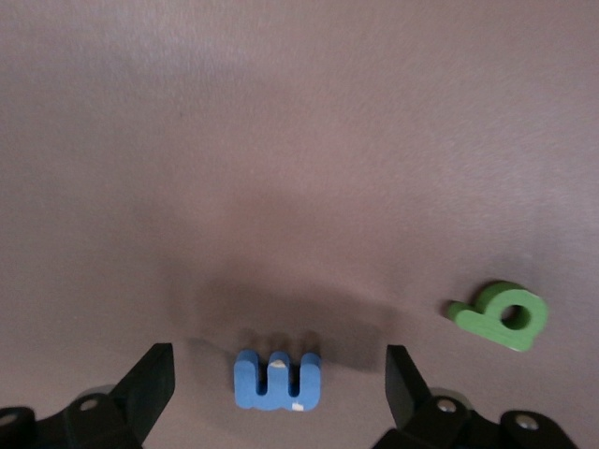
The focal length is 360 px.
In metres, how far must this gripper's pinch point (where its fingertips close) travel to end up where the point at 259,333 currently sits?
0.02

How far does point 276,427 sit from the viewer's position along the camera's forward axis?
6.42 inches

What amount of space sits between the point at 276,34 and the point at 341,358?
12.9 centimetres

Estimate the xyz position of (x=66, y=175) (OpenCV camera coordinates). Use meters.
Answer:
(-0.092, -0.021, 0.141)

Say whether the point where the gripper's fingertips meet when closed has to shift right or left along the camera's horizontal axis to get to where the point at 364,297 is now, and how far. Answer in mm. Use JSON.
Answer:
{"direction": "right", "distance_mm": 35}

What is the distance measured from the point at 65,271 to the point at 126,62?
0.290 ft

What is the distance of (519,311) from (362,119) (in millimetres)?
98

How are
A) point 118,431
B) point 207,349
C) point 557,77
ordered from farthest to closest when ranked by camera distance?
point 207,349, point 557,77, point 118,431

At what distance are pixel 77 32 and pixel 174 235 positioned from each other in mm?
80

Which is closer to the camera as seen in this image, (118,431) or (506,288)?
(118,431)

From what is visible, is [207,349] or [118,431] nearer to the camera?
[118,431]

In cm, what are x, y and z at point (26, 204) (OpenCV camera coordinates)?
(-11.1, -1.0, 14.4)

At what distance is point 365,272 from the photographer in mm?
144

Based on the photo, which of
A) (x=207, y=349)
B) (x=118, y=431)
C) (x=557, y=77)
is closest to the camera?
(x=118, y=431)

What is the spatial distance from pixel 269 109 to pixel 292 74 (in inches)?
0.58

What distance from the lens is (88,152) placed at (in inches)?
5.45

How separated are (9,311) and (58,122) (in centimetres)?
8.6

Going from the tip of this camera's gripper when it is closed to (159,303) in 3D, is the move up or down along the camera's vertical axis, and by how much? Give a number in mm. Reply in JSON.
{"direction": "up", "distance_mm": 31}

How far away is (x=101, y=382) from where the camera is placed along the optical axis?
16.2 centimetres

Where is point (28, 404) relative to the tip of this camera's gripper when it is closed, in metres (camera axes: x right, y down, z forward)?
(-0.115, 0.019, 0.001)

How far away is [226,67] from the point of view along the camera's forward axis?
0.13 m

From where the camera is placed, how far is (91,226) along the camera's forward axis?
14.5 cm

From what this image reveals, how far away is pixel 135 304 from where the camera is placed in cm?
15.2

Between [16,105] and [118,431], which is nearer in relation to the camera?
[118,431]

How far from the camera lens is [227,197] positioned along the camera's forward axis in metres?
0.14

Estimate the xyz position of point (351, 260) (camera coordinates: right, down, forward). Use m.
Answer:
(0.019, 0.013, 0.143)

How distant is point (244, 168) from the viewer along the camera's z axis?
137 mm
